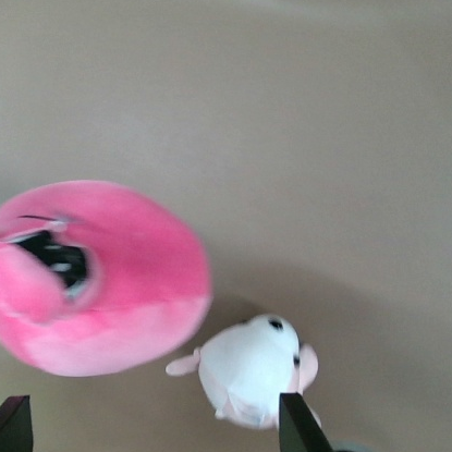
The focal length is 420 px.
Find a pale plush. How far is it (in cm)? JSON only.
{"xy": [252, 370], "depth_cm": 39.5}
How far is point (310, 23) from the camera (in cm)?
53.7
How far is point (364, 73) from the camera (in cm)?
50.8
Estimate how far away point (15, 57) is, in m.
0.77
